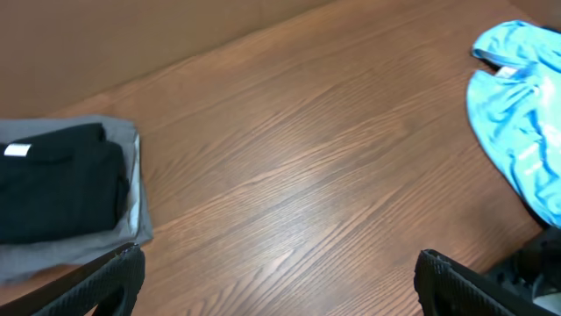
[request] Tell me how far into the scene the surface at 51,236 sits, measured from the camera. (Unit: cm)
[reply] 43.8 cm from the camera.
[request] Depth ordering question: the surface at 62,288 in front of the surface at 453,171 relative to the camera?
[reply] yep
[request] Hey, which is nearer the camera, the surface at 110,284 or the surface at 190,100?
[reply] The surface at 110,284 is nearer.
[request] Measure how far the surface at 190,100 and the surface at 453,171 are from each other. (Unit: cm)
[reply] Around 61.0 cm.
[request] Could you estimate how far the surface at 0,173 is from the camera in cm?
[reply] Around 43.6 cm.
